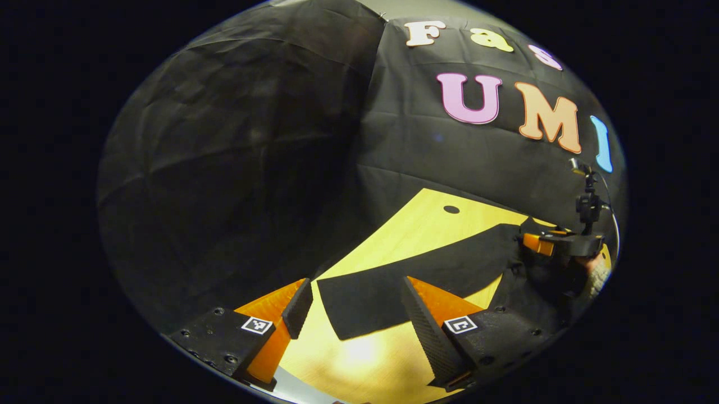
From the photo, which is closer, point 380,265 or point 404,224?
point 380,265

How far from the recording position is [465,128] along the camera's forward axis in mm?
606

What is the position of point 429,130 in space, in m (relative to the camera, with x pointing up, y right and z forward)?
(0.390, 0.326, 0.722)

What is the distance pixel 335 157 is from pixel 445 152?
0.490 metres

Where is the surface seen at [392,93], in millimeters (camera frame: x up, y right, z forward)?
(666, 174, 769)

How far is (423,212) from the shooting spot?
1.493 feet

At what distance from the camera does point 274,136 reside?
16.06 inches

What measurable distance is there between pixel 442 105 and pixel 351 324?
919mm

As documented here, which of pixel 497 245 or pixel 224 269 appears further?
pixel 224 269

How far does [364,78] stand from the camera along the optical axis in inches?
27.61

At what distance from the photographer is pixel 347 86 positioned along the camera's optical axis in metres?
0.606

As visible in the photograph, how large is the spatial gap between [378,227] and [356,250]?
75.3 centimetres

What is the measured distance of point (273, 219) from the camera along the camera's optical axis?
1.612 feet

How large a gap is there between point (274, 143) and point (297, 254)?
47.6cm

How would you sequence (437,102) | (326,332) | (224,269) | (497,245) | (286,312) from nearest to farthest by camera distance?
(286,312), (326,332), (497,245), (224,269), (437,102)

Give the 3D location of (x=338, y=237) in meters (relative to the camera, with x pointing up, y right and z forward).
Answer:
(-0.204, -0.115, 0.946)

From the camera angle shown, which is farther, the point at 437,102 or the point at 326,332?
the point at 437,102

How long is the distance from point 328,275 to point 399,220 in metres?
0.229

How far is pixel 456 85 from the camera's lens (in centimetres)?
54.5

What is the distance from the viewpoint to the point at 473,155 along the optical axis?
622 millimetres

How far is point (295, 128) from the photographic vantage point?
46.6 centimetres

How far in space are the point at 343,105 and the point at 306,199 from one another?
1.549ft

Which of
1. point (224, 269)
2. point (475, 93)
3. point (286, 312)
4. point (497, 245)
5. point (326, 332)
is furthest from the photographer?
point (475, 93)
